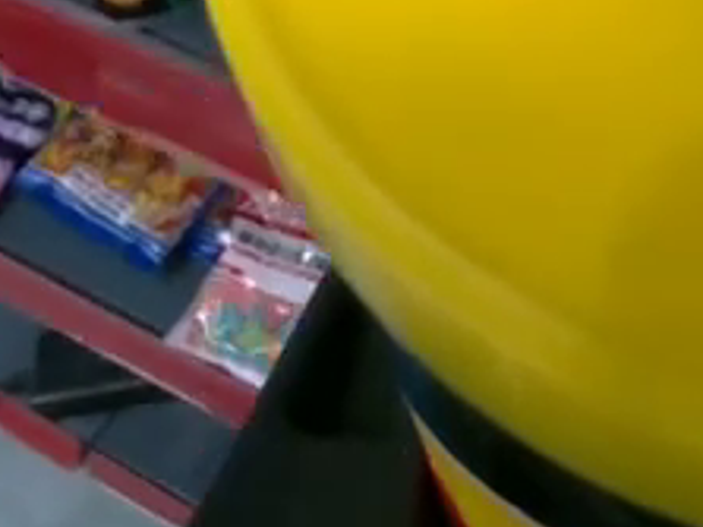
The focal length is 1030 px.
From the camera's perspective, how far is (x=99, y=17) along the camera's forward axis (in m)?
0.45

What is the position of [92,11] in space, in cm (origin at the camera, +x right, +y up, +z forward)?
(-10.6, 10.6, 45.1)

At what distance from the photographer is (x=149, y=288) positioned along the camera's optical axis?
0.87 metres

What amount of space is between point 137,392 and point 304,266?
0.52m

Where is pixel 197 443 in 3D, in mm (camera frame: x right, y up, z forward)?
(-167, -200, 1247)

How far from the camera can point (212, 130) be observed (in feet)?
1.43

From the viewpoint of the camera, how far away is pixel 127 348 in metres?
0.87

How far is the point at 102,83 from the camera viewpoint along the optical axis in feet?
1.51

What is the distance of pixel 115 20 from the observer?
437 millimetres

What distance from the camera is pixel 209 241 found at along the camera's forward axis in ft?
2.85

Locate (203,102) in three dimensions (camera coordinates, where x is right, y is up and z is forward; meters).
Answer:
(-0.058, 0.065, 0.430)

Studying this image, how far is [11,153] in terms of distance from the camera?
0.94 meters

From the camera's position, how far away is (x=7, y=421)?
1334 millimetres
